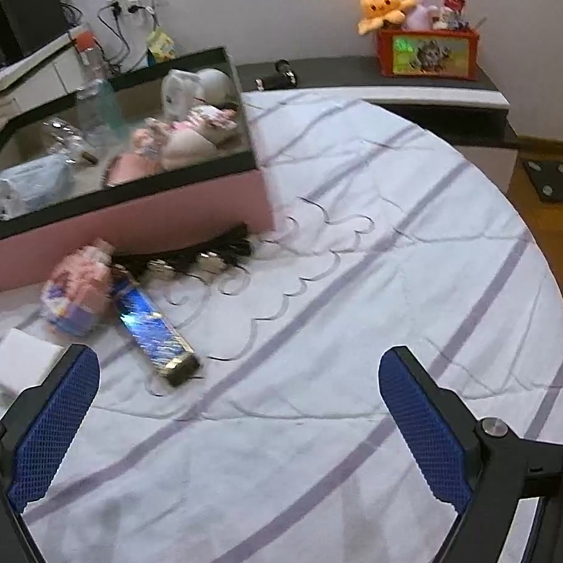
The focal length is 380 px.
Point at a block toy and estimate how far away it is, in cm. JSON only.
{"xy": [78, 291], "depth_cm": 19.9}
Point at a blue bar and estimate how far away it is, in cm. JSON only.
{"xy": [152, 328], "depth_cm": 19.2}
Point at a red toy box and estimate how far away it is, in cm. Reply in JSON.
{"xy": [428, 52], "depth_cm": 93.2}
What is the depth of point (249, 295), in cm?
20.7
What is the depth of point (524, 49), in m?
0.95
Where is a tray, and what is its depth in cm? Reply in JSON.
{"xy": [97, 239], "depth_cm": 23.2}
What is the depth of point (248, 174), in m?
0.21
